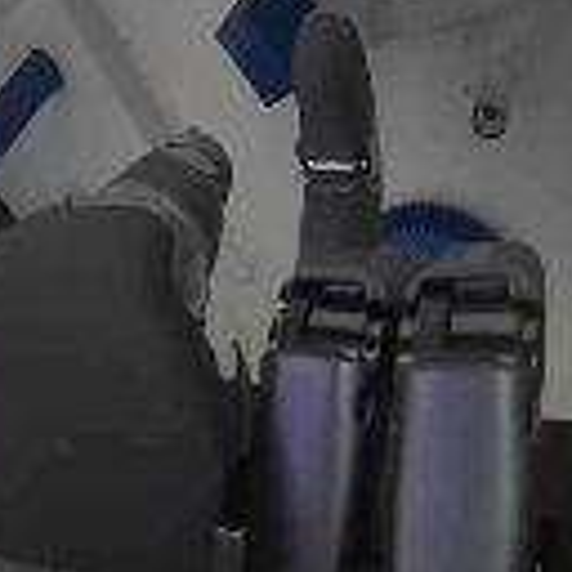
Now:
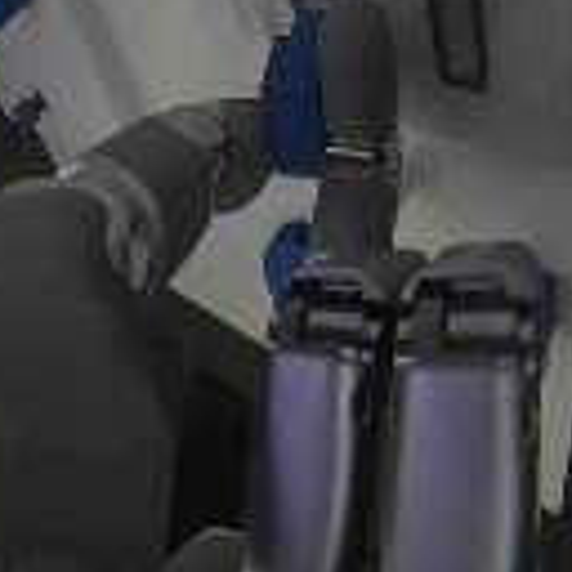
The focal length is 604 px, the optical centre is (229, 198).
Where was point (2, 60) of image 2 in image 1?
[30, 173]
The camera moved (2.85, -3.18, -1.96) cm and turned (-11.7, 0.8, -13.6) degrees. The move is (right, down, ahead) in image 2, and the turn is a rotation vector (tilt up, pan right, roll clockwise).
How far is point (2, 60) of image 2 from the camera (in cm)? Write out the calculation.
Same point in image 1: (30, 173)
Lens distortion: too large to triangulate
Estimated depth ~ 30.8 cm
